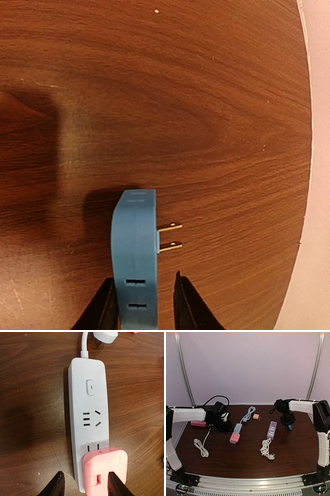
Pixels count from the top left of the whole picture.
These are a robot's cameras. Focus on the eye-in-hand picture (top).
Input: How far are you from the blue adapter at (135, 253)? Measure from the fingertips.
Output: 2.4 cm.
